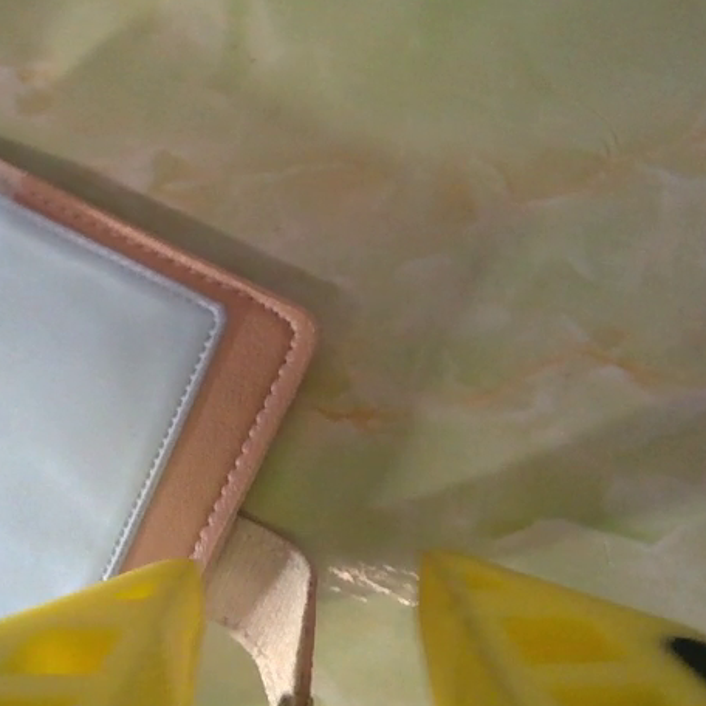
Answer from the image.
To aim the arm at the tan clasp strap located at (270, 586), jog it 0.007 metres left and 0.015 metres down.
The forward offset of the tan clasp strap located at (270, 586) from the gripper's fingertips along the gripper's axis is 0.014 metres.
